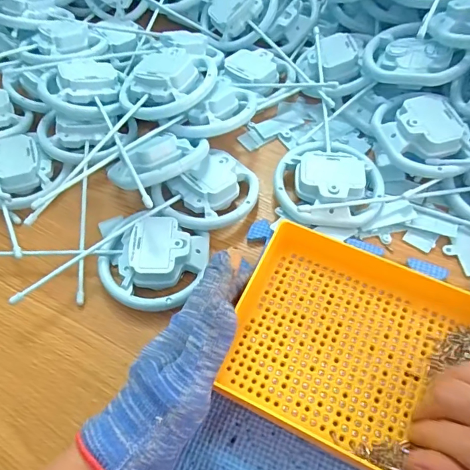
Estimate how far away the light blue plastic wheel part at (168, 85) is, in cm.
43.5
